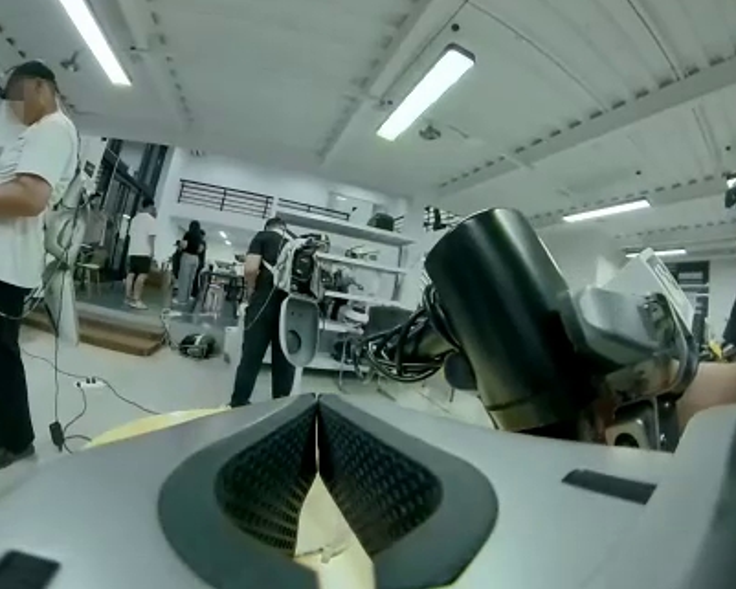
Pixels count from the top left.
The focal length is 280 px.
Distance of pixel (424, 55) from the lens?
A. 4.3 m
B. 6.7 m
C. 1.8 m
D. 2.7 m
C.
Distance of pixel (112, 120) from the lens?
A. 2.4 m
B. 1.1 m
A.
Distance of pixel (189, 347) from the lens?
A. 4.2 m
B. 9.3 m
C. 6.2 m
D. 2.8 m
D.
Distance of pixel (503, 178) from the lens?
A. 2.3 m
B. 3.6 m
B.
